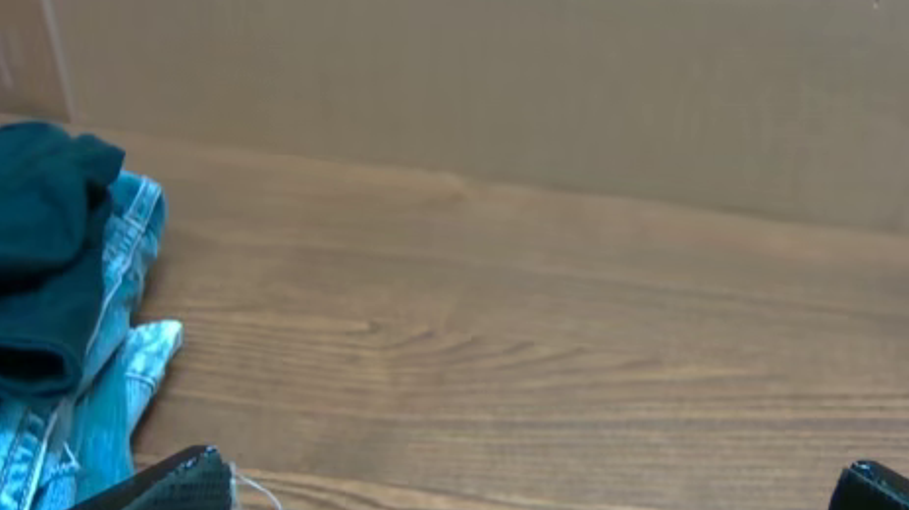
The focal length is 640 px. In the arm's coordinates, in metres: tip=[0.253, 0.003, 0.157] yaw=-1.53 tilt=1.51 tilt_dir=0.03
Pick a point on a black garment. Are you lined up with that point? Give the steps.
Black garment: pixel (8, 199)
Spot straight below the gripper: below the image
Gap right in the image ≈ -0.225 m
Gap up in the image ≈ 0.191 m
Image right, in the arm's axes = (cos(yaw), sin(yaw)) = (cos(-1.53), sin(-1.53)) = (0.041, -0.999)
Image up, in the arm's axes = (-sin(yaw), cos(yaw)) = (0.999, 0.041)
Move = gap right × image right + gap up × image up = -0.225 × (0.041, -0.999) + 0.191 × (0.999, 0.041) = (0.182, 0.233) m
Goal = tip + move = (0.253, 0.003) + (0.182, 0.233) = (0.435, 0.236) m
Distance to move = √(0.182² + 0.233²) = 0.296 m
Lined up (within 0.02 m)? 0.296 ≥ 0.02, so no
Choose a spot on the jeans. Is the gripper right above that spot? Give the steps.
Jeans: pixel (4, 471)
Spot straight below the gripper: below the image
Gap right in the image ≈ -0.154 m
Gap up in the image ≈ 0.075 m
Image right, in the arm's axes = (cos(yaw), sin(yaw)) = (cos(-1.53), sin(-1.53)) = (0.041, -0.999)
Image up, in the arm's axes = (-sin(yaw), cos(yaw)) = (0.999, 0.041)
Move = gap right × image right + gap up × image up = -0.154 × (0.041, -0.999) + 0.075 × (0.999, 0.041) = (0.069, 0.157) m
Goal = tip + move = (0.253, 0.003) + (0.069, 0.157) = (0.322, 0.160) m
Distance to move = √(0.069² + 0.157²) = 0.171 m
Lined up (within 0.02 m)? 0.171 ≥ 0.02, so no
